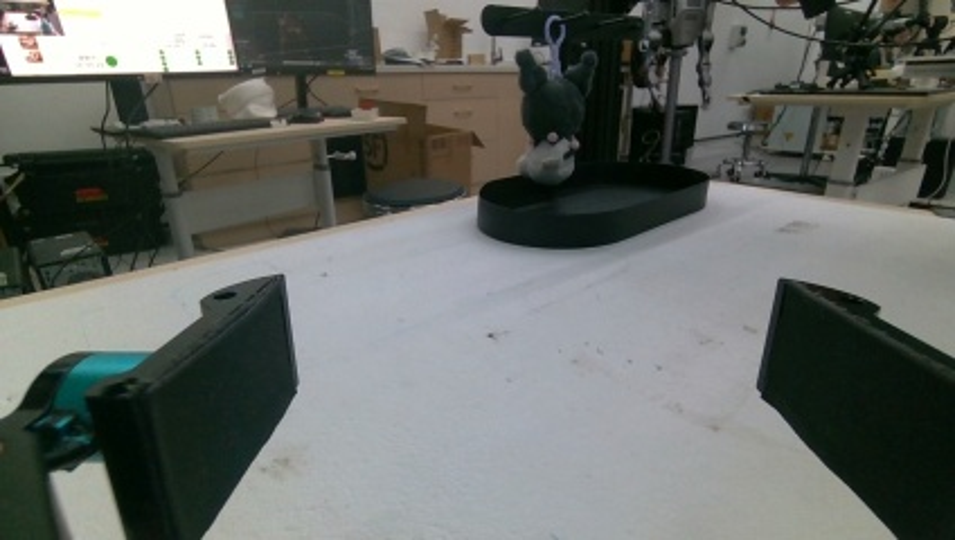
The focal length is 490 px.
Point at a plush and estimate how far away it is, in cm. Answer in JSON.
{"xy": [555, 91], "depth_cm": 46.7}
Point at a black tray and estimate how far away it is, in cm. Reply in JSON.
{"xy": [582, 217], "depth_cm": 39.7}
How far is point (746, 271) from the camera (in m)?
0.358
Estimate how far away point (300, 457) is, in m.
0.188
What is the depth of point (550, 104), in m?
0.468
